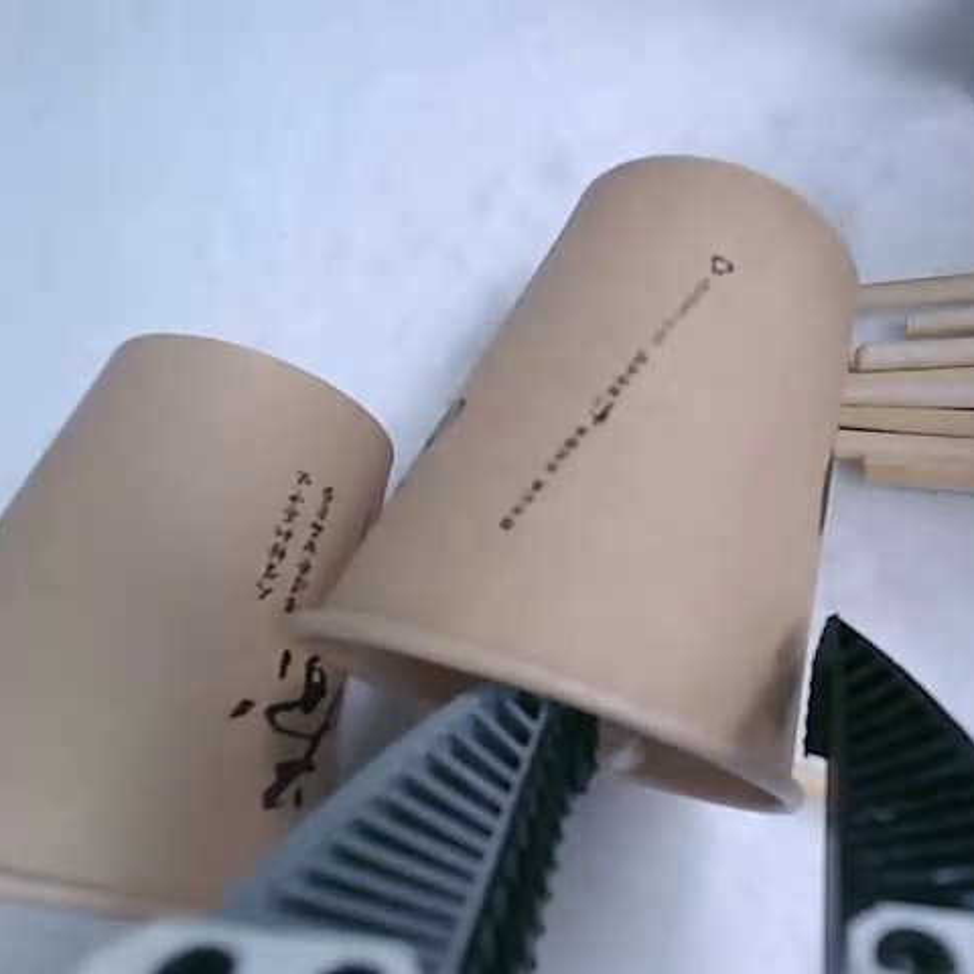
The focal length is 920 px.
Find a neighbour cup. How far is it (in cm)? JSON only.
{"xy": [181, 589], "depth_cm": 12.1}
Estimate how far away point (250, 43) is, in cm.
21.1
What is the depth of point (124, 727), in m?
0.11
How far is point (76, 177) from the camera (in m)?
0.21
